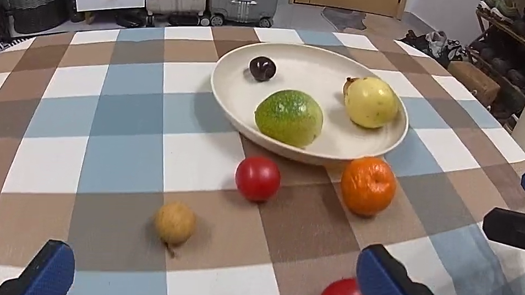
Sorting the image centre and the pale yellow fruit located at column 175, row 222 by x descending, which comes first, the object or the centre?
the centre
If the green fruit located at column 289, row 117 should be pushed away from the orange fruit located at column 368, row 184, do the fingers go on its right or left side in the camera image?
right
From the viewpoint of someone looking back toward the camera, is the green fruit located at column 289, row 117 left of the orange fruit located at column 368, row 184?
no
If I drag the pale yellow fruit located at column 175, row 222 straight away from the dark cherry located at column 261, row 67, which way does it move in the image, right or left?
left
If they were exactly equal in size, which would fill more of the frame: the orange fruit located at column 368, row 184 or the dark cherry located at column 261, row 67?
the orange fruit
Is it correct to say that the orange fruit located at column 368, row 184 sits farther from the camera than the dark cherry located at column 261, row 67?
no
